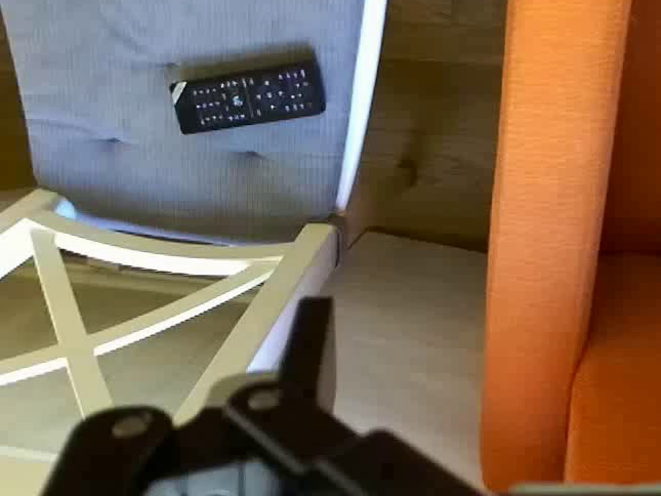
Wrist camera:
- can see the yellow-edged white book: N
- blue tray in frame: N
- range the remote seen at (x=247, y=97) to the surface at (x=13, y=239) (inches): 11.1
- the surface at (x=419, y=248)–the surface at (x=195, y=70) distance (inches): 21.8
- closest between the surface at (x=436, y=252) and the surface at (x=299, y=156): surface at (x=299, y=156)
